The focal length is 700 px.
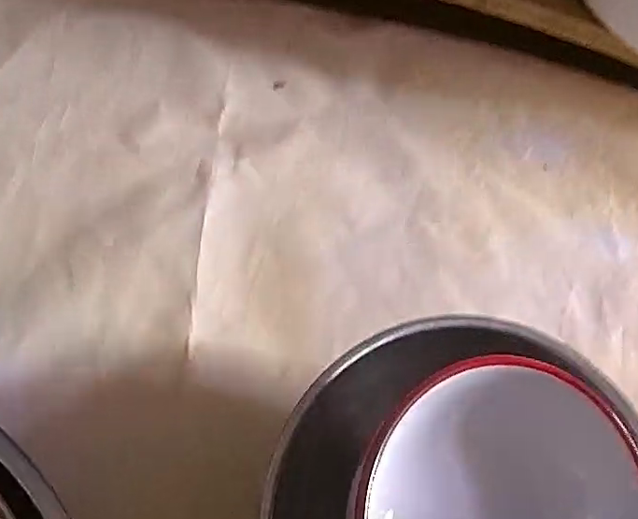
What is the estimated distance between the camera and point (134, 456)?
20.5 cm

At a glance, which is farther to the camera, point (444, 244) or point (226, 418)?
point (444, 244)

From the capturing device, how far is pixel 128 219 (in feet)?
0.802

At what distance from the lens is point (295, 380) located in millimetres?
230

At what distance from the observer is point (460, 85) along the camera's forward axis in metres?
0.303

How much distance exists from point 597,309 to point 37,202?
0.727ft

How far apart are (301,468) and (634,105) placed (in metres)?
0.243

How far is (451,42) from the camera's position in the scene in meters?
0.306

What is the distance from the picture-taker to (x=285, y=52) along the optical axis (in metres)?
0.295

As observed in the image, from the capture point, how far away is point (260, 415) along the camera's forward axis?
221 mm

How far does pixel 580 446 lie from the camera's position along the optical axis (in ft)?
0.549

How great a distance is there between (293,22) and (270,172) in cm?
7.9

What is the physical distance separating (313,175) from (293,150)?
0.045 feet

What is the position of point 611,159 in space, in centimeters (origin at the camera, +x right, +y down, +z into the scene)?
(13.1, -5.1, 30.1)

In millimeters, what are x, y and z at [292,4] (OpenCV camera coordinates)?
(-13, -116, 302)

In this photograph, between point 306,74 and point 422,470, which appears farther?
point 306,74

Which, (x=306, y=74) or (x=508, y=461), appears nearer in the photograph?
(x=508, y=461)

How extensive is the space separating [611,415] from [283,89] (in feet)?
0.610

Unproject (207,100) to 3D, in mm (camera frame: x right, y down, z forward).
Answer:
(-45, -65, 276)

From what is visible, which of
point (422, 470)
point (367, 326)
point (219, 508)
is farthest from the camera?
point (367, 326)

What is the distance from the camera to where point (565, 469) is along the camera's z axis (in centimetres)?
16.5

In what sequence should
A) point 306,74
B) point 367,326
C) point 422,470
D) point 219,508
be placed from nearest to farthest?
point 422,470 < point 219,508 < point 367,326 < point 306,74

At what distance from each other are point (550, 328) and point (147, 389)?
153mm
